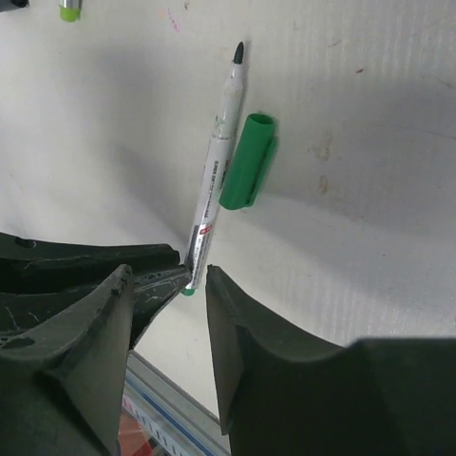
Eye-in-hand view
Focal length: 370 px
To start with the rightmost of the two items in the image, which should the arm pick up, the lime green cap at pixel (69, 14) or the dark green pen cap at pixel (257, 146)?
the dark green pen cap
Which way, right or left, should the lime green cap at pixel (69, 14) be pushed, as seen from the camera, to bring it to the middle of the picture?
right
